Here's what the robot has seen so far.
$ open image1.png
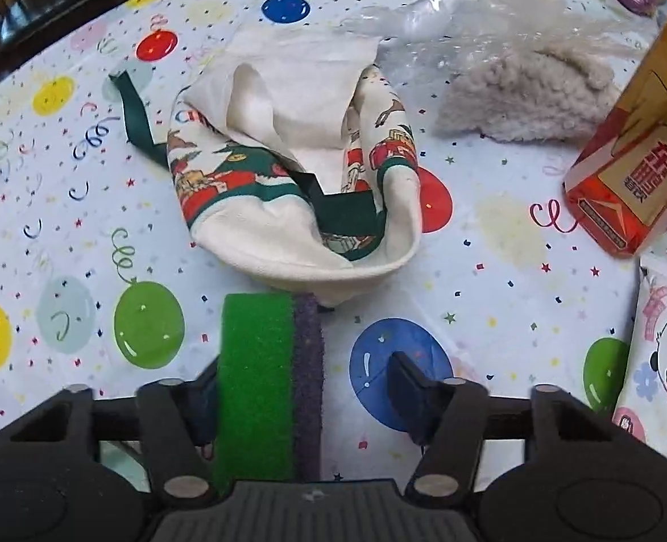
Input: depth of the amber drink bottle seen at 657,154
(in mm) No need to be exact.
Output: 142 millimeters.
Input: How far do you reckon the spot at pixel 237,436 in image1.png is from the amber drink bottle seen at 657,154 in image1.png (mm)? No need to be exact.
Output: 198 millimeters.
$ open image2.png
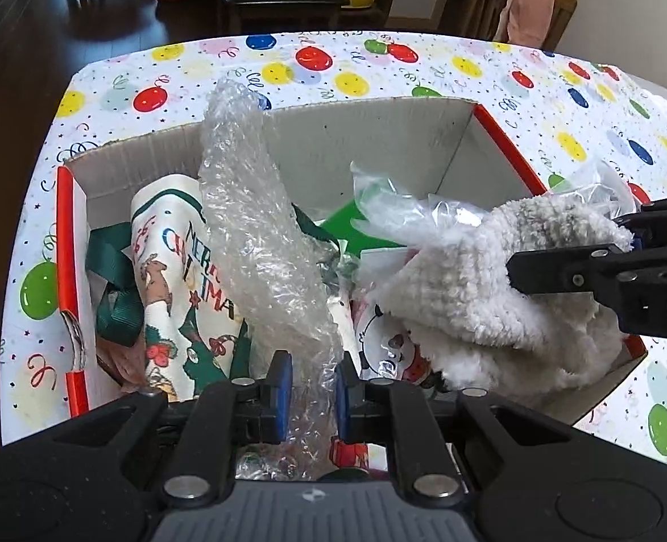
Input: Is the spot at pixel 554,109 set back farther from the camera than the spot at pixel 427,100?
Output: Yes.
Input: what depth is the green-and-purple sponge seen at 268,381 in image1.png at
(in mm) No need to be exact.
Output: 122 millimeters.
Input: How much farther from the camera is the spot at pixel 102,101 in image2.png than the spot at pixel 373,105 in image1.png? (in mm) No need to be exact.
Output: 188 millimeters.
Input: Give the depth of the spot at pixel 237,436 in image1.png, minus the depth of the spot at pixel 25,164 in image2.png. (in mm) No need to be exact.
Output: -1072 millimeters.
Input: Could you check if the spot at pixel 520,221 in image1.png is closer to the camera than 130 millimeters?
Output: No.
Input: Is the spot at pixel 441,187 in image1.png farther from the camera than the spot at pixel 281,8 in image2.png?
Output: No.
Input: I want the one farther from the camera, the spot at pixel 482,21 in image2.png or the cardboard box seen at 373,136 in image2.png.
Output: The spot at pixel 482,21 in image2.png.
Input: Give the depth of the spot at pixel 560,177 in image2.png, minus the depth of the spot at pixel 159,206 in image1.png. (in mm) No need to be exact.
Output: 197 millimeters.
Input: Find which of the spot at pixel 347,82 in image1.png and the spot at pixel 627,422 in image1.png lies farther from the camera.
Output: The spot at pixel 347,82 in image1.png.
